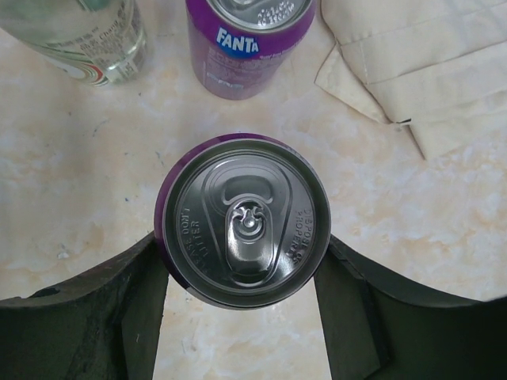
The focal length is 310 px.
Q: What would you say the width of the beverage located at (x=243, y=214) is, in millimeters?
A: 59 millimeters
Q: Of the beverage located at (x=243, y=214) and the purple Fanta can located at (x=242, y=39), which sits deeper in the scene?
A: the purple Fanta can
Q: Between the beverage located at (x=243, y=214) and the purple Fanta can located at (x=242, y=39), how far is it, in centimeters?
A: 8.7 centimeters
